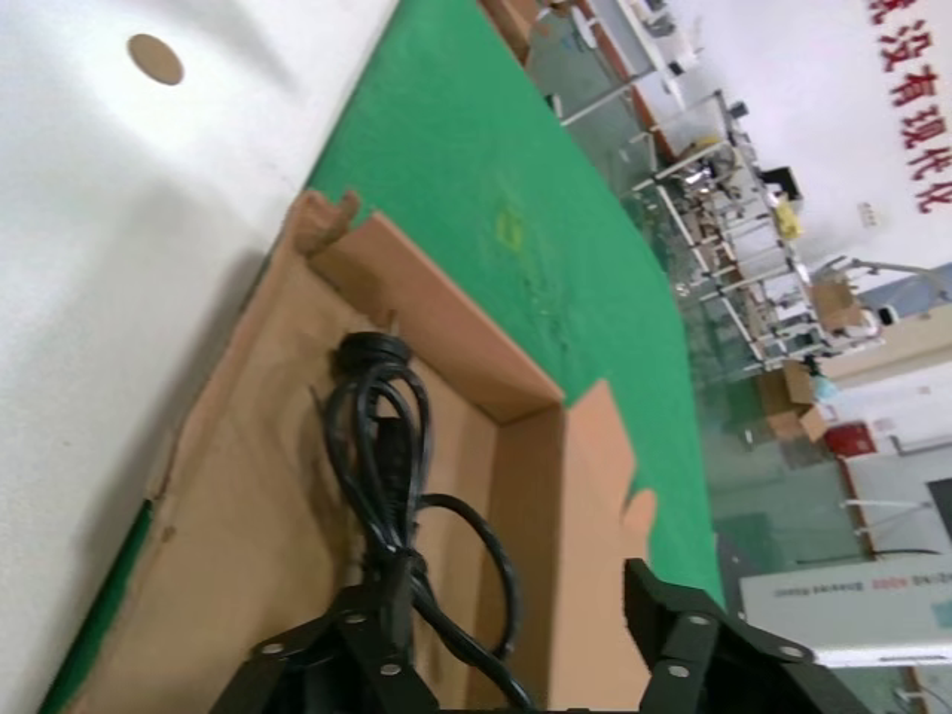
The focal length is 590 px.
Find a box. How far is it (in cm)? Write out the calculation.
Pixel: (792, 409)
Edges: (777, 370), (802, 436)
Apparent size = sqrt((802 - 777)^2 + (436 - 370)^2) = 71 px
Real size: about 58.9 cm
Depth = focal length * real size / apparent size = 590 * 58.9 / 71 = 489.5 cm
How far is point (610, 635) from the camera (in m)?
0.393
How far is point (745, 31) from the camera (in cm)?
416.2
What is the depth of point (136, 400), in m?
0.221
